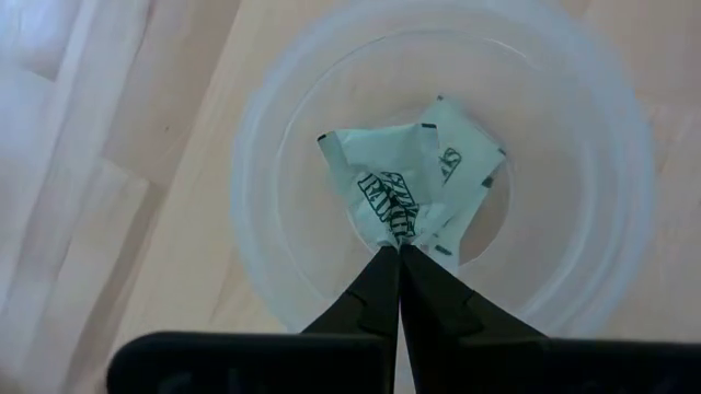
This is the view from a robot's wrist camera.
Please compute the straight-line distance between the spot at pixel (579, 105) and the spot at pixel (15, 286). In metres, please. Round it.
0.30 metres
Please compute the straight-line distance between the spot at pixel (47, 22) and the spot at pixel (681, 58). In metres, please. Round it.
0.31 metres
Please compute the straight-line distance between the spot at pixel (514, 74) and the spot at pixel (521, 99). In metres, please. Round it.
0.01 metres
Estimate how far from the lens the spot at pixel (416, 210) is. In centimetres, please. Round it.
11 centimetres
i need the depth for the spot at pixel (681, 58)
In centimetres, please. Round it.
13 centimetres
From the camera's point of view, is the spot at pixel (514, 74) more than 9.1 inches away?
Nope
